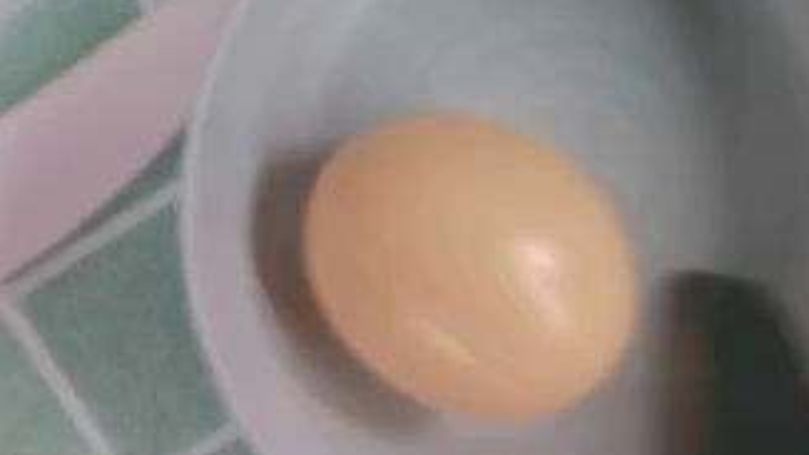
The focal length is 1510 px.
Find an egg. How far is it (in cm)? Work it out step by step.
Pixel: (471, 259)
Edge pixels: (307, 266), (633, 266)
Apparent size = 633 - 307 = 326 px
Real size ~ 5.0 cm
Distance = focal length * real size / apparent size = 1510 * 5.0 / 326 = 23.2 cm
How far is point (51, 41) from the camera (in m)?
0.257
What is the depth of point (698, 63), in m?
0.256
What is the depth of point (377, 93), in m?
0.258
